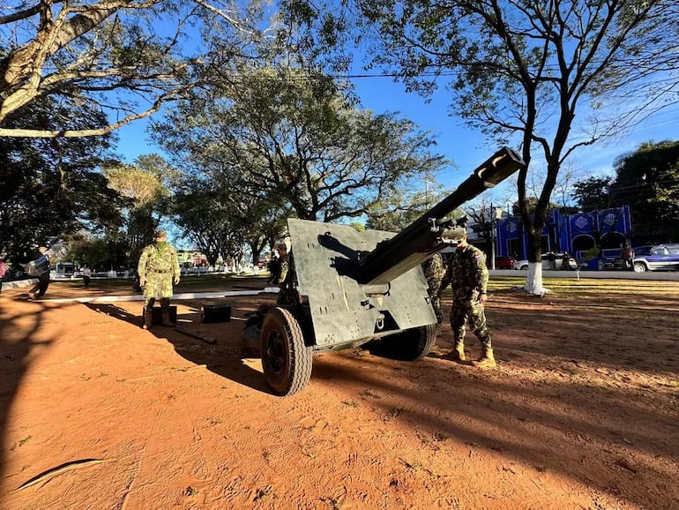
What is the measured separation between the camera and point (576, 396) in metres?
3.32

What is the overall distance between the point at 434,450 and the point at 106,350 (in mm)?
4473

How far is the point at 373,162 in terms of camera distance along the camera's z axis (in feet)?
57.7

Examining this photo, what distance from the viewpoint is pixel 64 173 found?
15906mm

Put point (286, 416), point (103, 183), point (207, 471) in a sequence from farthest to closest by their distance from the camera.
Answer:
point (103, 183) > point (286, 416) > point (207, 471)

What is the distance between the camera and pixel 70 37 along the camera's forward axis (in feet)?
20.5

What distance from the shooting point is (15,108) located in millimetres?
5793

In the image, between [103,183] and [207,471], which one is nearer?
[207,471]

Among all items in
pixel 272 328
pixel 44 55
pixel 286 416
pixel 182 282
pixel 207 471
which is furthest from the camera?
pixel 182 282

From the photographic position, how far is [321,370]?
13.9 ft

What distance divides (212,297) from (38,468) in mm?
9870

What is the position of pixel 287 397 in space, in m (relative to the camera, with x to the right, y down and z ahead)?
(-0.50, 1.37, 3.32)

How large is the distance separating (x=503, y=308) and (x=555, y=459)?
6939mm

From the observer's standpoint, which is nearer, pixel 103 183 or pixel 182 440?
pixel 182 440

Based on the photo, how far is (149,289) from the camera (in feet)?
20.2

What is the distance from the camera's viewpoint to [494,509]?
1.85 meters

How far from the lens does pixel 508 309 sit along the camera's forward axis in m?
8.58

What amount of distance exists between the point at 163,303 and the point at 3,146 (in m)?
14.3

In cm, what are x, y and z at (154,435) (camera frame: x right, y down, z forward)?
(-138, 135, 258)

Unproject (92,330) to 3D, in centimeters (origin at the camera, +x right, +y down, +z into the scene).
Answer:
(-409, 125, 572)

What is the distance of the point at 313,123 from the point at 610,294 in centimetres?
1232

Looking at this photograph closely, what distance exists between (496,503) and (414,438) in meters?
0.73

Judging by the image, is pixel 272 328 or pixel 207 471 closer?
pixel 207 471
